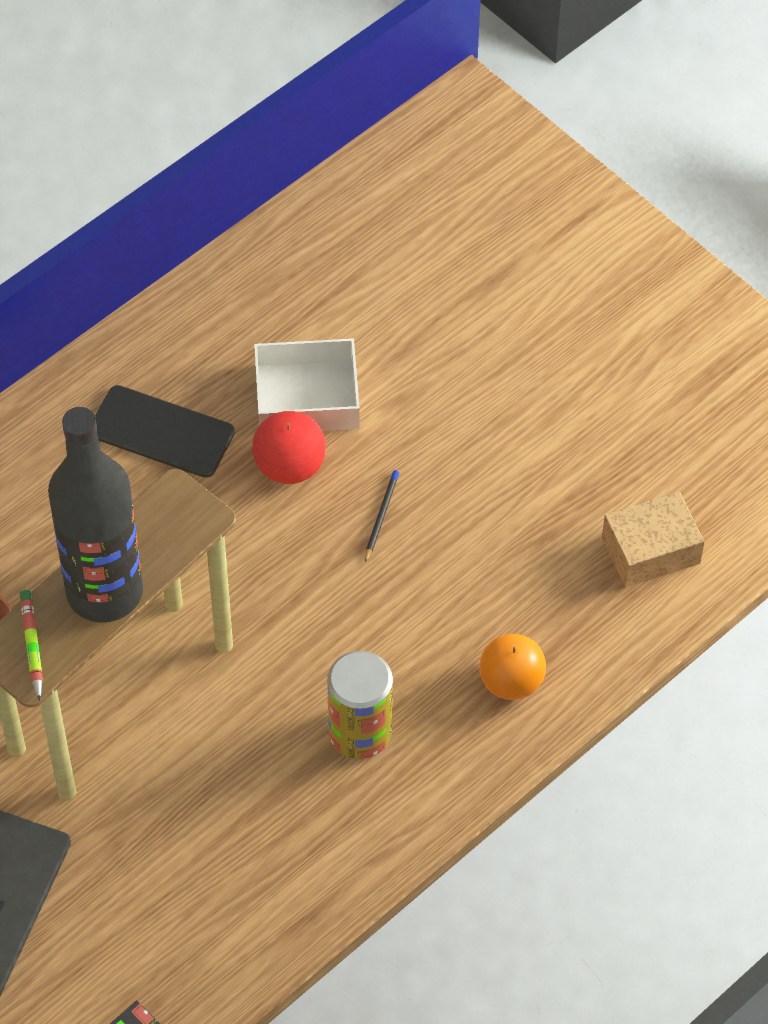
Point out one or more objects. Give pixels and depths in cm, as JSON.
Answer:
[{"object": "phone", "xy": [163, 431], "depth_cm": 325.2}, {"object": "can", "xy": [360, 704], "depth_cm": 294.9}]

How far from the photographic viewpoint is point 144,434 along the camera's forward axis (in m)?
3.25

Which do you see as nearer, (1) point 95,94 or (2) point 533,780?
(2) point 533,780

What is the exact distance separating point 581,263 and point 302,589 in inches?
21.13

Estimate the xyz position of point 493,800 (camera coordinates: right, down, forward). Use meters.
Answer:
(0.113, 0.297, 3.028)

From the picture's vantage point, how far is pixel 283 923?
9.696 feet

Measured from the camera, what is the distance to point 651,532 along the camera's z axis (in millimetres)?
3141

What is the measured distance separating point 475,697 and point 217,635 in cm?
27.9

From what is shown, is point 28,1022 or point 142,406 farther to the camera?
point 142,406

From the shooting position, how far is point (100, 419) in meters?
3.26

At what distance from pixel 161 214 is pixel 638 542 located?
65.2cm

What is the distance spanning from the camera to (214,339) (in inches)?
130.99

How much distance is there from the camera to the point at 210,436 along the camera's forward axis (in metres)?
3.25

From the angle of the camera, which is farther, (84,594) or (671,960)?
(671,960)

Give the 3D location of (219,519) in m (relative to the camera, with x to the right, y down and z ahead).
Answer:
(-0.164, 0.007, 2.925)

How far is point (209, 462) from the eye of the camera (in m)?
3.23

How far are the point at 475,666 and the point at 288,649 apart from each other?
0.20 metres

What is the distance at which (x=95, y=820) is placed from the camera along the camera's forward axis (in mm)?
3014
